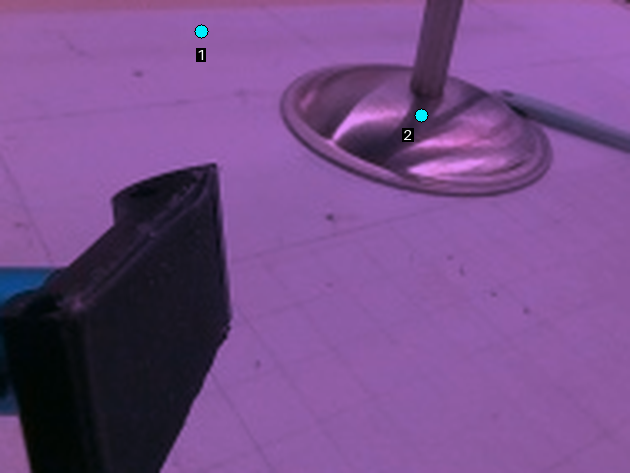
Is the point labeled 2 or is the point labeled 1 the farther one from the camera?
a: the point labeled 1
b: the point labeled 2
a
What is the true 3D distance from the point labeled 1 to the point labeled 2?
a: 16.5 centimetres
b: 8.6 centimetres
a
